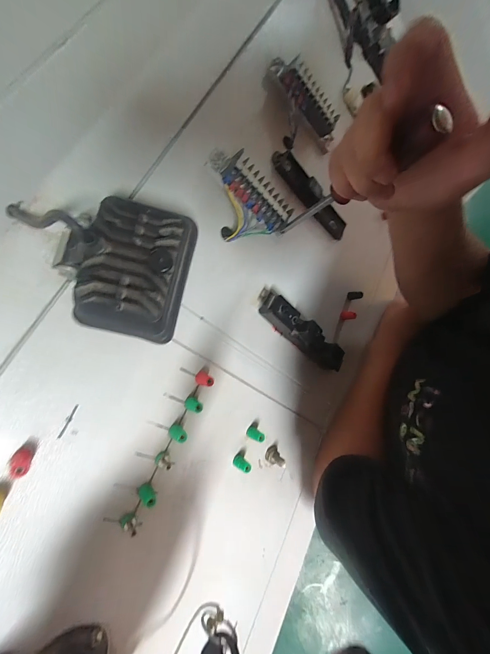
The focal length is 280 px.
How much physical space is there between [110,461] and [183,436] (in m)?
0.064

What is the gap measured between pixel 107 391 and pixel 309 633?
1423 millimetres

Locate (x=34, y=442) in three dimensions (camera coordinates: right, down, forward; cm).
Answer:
(-16.1, 8.8, 21.4)

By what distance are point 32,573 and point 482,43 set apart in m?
1.098

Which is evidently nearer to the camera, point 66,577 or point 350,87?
point 66,577

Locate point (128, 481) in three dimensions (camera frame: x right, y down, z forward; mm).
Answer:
(-105, 140, 252)

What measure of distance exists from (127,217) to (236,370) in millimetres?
189

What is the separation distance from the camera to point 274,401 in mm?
350

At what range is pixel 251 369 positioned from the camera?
33.2 cm

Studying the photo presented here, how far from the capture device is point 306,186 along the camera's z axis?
359mm

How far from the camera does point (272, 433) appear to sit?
348 mm

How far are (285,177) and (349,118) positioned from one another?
0.629 feet

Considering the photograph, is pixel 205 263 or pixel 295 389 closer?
pixel 205 263

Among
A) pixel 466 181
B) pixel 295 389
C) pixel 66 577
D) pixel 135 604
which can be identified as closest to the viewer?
pixel 466 181

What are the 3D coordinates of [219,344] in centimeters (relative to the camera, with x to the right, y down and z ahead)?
(-2.8, 1.9, 30.6)

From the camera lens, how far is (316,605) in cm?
110.4

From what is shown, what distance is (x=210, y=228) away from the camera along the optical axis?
30.3cm

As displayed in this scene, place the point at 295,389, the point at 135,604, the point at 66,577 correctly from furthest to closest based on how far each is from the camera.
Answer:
the point at 295,389, the point at 135,604, the point at 66,577

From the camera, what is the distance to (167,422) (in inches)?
10.68

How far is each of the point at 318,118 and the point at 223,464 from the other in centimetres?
43.6

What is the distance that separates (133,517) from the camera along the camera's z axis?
0.829ft

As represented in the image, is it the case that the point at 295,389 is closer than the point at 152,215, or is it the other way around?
the point at 152,215

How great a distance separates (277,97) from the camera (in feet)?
1.098
